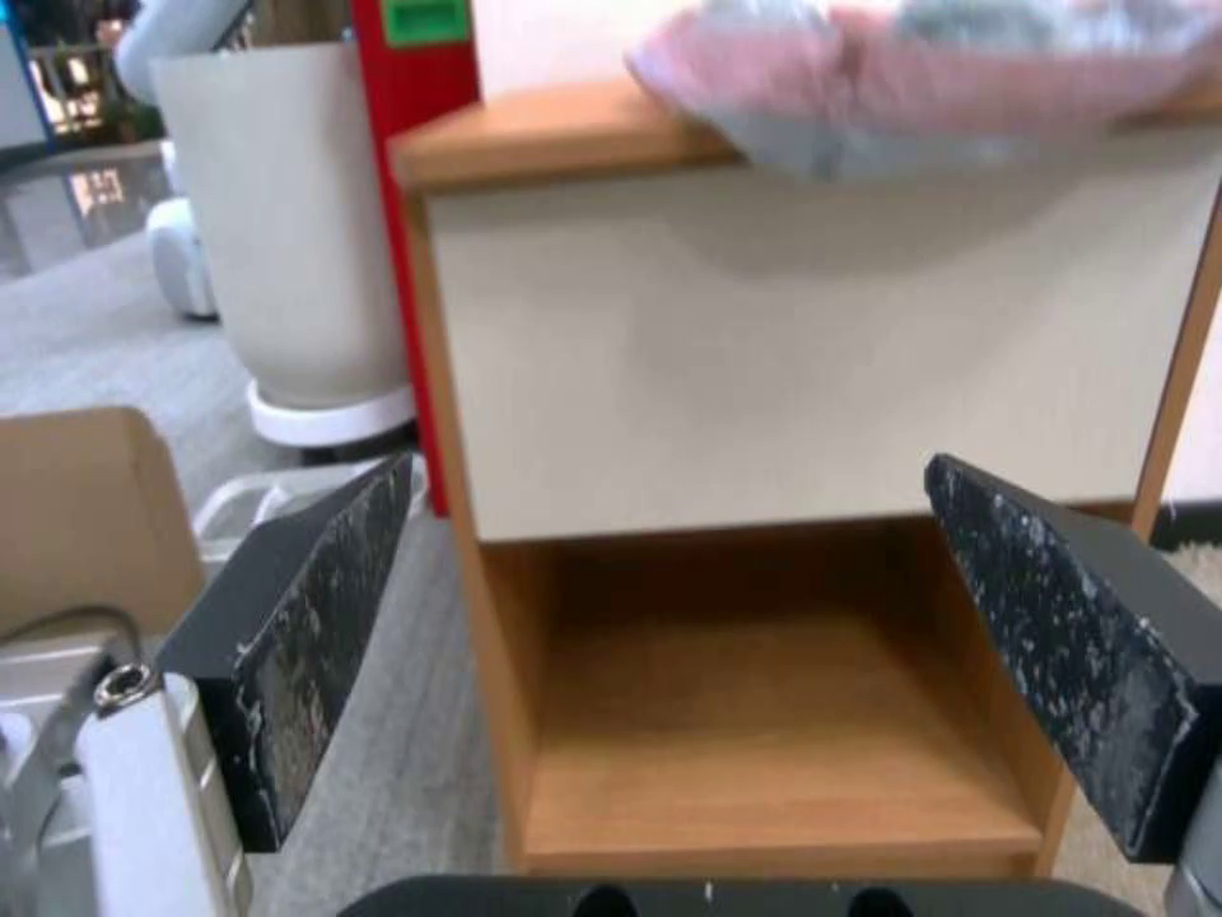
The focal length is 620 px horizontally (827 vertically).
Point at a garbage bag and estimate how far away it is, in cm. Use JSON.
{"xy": [918, 69], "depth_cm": 22.1}
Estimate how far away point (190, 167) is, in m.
0.849
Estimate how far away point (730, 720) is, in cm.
52.3
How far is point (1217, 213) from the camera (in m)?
0.276
